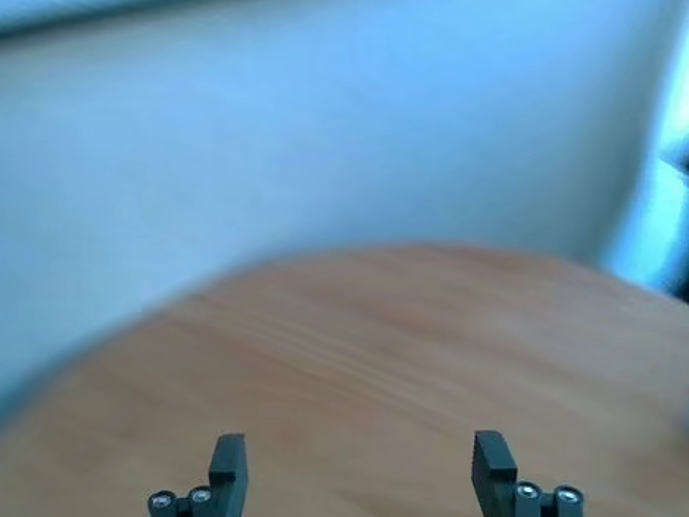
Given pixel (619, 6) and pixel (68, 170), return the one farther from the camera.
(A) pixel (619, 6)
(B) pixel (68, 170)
(A) pixel (619, 6)
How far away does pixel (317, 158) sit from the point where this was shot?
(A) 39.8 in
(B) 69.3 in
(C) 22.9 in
(C) 22.9 in
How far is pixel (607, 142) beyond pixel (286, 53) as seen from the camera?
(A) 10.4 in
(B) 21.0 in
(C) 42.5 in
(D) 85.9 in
(B) 21.0 in
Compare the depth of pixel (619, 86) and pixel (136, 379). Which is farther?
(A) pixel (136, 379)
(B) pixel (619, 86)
(B) pixel (619, 86)
